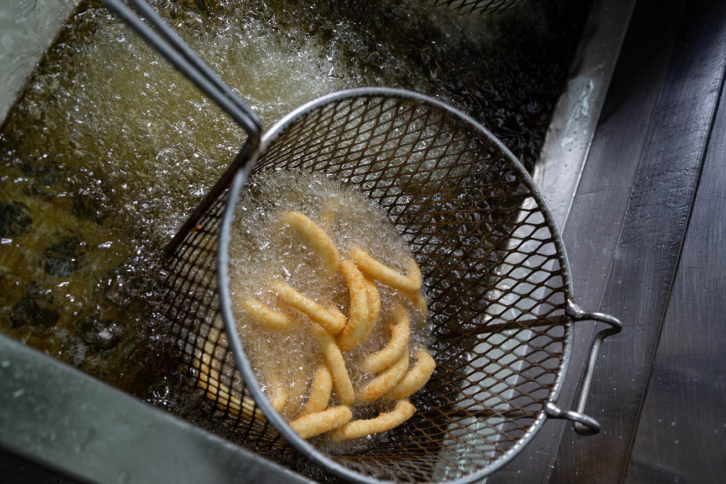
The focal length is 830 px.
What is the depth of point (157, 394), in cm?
63.8
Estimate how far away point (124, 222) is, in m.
0.640
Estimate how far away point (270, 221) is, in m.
0.679
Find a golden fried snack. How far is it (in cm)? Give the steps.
Pixel: (355, 308)
Edge pixels: (351, 349), (354, 264)
Span in pixels = sqrt((354 - 351)^2 + (349 - 264)^2) = 85 px
Actual span: about 6.5 cm
Distance from the camera = focal length * actual span / span in pixels = 830 * 6.5 / 85 = 63.5 cm
